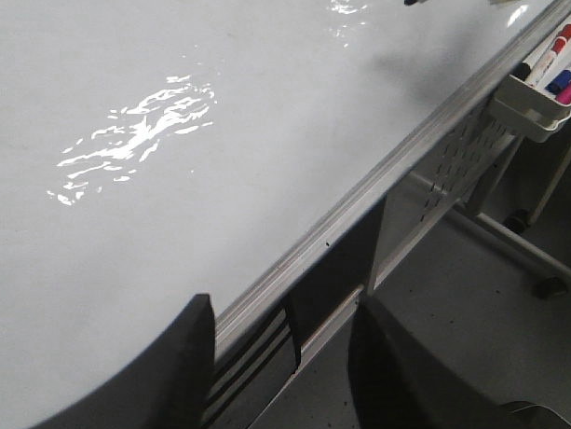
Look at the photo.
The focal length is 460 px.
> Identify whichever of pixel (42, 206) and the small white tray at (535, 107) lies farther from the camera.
small white tray at (535, 107)
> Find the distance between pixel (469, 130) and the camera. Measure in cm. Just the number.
61
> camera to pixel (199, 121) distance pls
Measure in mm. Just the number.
246
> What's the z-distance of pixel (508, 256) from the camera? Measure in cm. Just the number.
119
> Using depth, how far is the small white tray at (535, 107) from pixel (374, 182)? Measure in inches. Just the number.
14
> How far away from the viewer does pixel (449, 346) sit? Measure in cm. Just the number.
108
